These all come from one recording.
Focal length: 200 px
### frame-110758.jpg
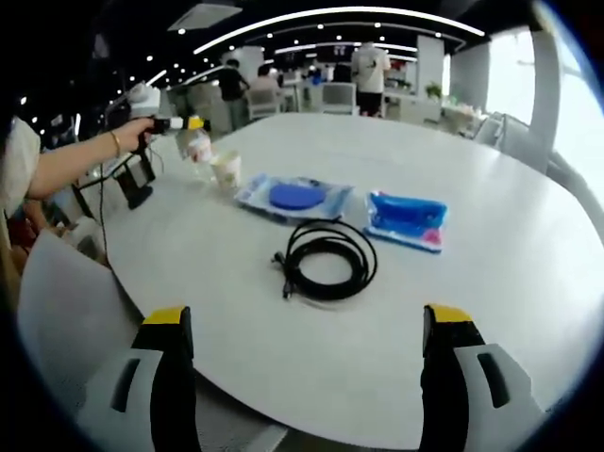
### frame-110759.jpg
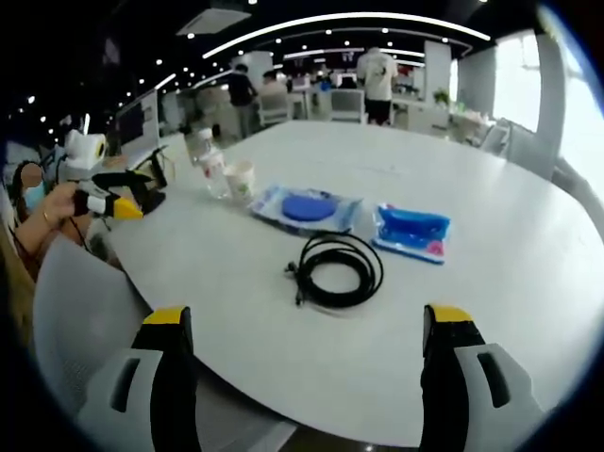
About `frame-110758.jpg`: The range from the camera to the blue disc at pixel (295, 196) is 363 mm.
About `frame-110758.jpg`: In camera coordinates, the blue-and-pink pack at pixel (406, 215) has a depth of 285 mm.
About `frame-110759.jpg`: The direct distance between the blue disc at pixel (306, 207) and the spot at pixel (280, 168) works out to 239 mm.
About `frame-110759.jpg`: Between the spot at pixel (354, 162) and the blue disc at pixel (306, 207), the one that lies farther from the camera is the spot at pixel (354, 162).
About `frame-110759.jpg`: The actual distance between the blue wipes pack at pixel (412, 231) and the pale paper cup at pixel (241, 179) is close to 349 mm.
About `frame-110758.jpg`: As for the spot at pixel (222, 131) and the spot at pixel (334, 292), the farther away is the spot at pixel (222, 131).
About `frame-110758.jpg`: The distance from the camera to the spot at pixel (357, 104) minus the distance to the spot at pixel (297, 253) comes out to 1986 mm.
